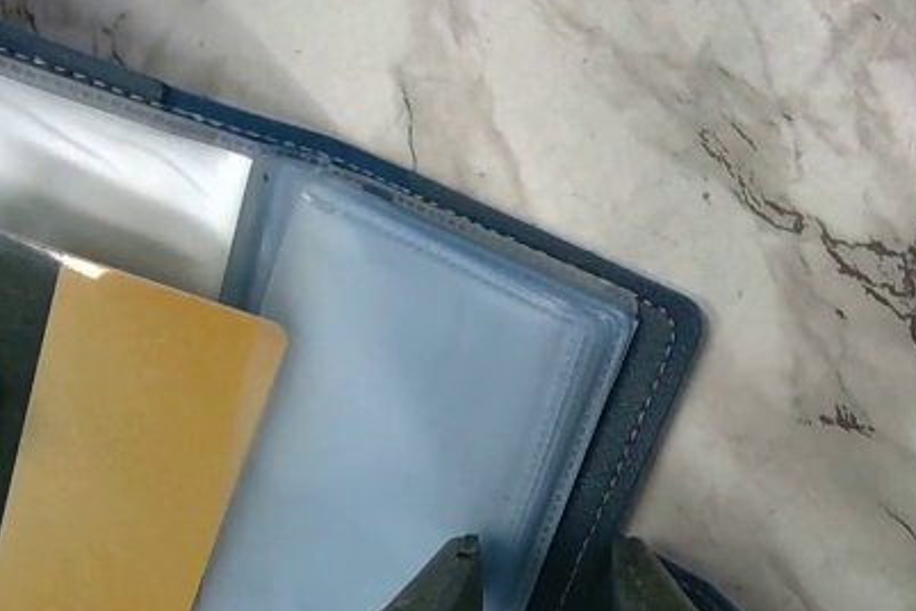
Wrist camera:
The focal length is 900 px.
Input: If I add a logo on one half, which half makes it overlap the gold card located at [60, 546], left or right?
Output: left
Input: Seen from behind a backlit sign showing this photo, does the wallet located at [479, 381] appear to the left or right of the gold card located at [60, 546]?
Output: left
Input: Trimming the image from the top edge downward, which of the wallet located at [479, 381] or the gold card located at [60, 546] stays visible longer?
Output: the gold card
